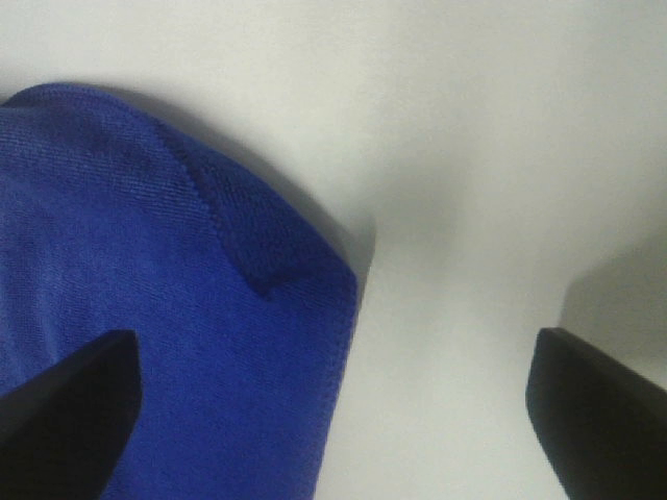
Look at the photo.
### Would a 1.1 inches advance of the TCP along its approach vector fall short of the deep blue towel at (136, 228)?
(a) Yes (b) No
a

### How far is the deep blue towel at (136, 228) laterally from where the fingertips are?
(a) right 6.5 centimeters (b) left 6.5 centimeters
b

